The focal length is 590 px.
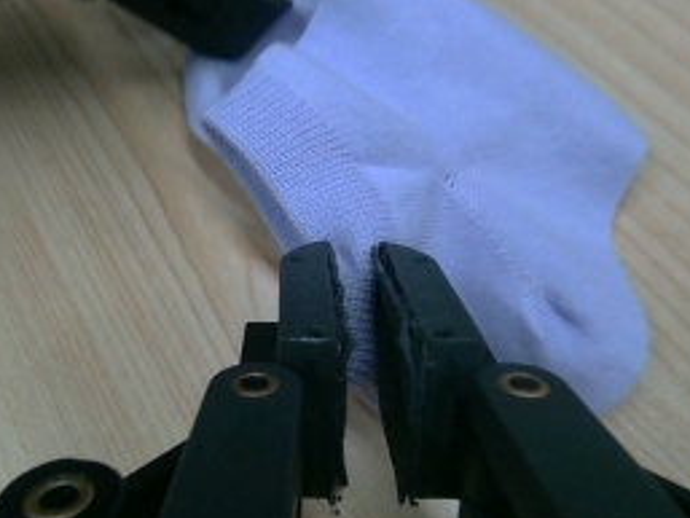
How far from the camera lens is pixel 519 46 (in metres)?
0.123

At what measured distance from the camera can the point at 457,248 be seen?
0.333 feet

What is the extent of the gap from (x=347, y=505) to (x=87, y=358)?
61 millimetres

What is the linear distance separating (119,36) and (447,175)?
0.112 meters

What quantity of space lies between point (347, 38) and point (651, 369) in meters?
0.092

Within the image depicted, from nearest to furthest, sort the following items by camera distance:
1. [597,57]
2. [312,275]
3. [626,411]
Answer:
1. [312,275]
2. [626,411]
3. [597,57]

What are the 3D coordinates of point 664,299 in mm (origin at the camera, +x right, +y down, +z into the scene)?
(66, 8, 126)

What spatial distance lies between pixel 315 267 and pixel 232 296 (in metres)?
0.044

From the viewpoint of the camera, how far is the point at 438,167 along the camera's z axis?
108 millimetres

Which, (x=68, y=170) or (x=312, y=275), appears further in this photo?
(x=68, y=170)

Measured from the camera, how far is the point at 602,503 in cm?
5.3

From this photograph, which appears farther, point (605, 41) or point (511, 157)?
point (605, 41)

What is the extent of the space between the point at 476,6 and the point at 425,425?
9.2cm

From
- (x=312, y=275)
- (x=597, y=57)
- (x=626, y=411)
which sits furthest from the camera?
(x=597, y=57)

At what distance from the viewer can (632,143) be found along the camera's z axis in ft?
0.410

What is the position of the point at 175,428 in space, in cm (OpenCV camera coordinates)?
(-3.4, 3.4, 11.4)

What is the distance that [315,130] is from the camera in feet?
0.327

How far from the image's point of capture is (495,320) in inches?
3.81

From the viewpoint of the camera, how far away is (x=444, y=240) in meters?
0.102

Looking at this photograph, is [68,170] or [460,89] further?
[68,170]

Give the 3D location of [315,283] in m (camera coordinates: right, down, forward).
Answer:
(-0.004, 0.003, 0.084)

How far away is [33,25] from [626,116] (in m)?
0.163

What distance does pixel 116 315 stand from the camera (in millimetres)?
125
